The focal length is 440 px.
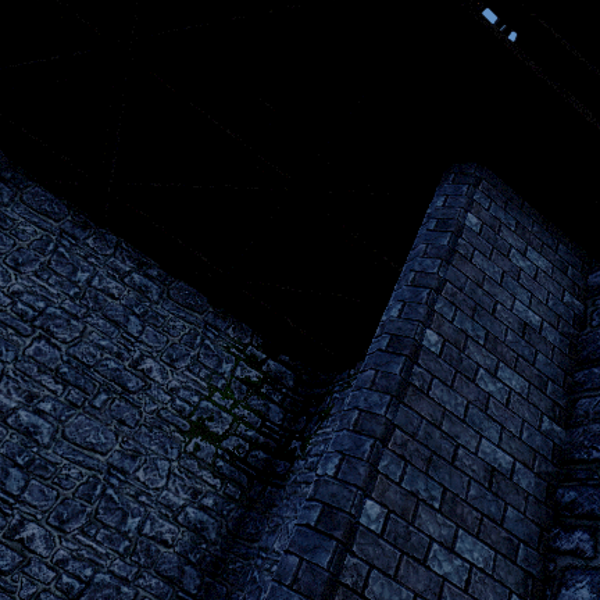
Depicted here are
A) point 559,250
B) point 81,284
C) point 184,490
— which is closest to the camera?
point 559,250

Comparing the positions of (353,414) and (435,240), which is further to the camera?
(435,240)

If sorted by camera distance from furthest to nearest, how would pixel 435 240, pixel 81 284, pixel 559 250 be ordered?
pixel 81 284
pixel 559 250
pixel 435 240

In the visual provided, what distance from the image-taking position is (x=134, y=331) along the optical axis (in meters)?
8.74

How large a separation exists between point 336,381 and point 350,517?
6461 mm

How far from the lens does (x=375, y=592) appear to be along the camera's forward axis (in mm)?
2752

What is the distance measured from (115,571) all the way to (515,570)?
6.59 m

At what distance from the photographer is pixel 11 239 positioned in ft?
27.1

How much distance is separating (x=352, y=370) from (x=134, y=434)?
445 cm

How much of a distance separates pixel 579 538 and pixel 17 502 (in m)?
7.71

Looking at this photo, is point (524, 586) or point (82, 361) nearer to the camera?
point (524, 586)

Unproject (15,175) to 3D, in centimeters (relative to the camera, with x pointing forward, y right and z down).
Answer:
(879, -590, -255)

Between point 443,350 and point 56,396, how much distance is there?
694 cm

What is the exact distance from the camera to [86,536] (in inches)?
276

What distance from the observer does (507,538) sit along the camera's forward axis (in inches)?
134

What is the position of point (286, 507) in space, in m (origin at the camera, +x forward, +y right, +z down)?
(7.53, -0.26, 3.64)

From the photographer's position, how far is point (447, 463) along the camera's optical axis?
3.39m

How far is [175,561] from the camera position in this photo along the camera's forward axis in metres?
7.52

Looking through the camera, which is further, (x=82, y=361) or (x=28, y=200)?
(x=28, y=200)

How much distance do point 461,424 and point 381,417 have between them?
727 mm

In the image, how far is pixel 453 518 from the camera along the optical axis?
3.23 meters

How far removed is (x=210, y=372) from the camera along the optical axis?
9.17 m

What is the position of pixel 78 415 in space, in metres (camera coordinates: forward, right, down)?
(7.66, -4.10, 2.15)
